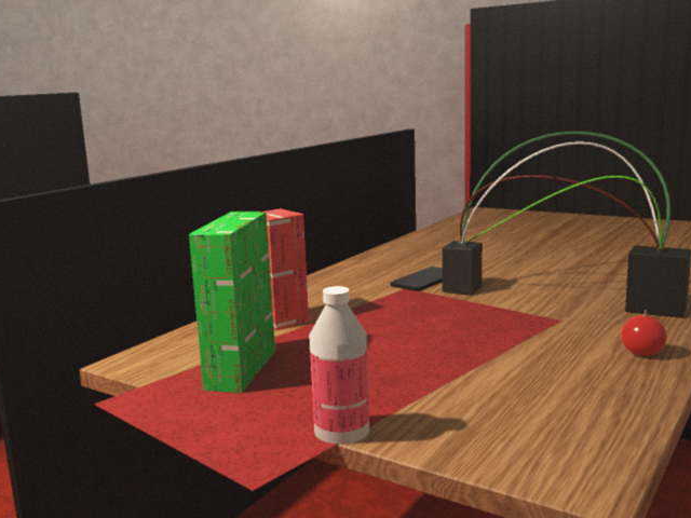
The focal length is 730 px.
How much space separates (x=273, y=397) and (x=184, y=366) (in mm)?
193

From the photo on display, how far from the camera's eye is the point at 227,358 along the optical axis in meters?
0.997

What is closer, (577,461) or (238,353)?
(577,461)

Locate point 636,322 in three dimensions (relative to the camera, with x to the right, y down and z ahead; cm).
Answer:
(42.1, 9.1, 107.5)

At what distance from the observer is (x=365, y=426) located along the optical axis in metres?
0.870

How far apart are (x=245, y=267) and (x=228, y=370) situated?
5.68 inches

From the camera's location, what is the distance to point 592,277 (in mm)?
1495

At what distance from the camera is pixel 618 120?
2.025 m

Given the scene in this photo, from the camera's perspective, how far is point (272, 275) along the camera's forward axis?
1.227 meters

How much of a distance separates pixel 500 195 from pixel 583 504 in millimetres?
1611

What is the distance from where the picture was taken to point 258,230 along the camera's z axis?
1067 mm

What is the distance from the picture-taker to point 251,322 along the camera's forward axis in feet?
3.409

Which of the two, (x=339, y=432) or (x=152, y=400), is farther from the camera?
(x=152, y=400)

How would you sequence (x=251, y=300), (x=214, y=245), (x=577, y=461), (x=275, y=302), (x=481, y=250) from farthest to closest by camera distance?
1. (x=481, y=250)
2. (x=275, y=302)
3. (x=251, y=300)
4. (x=214, y=245)
5. (x=577, y=461)

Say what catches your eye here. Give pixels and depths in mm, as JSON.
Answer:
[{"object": "phone", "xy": [419, 280], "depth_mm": 1495}, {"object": "box", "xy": [287, 268], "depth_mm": 1243}, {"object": "bottle", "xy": [339, 371], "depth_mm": 836}]

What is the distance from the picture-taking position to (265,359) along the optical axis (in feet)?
3.624

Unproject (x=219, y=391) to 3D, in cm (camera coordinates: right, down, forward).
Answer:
(-17.5, 18.3, 101.2)

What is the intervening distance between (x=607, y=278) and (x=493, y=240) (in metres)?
0.412
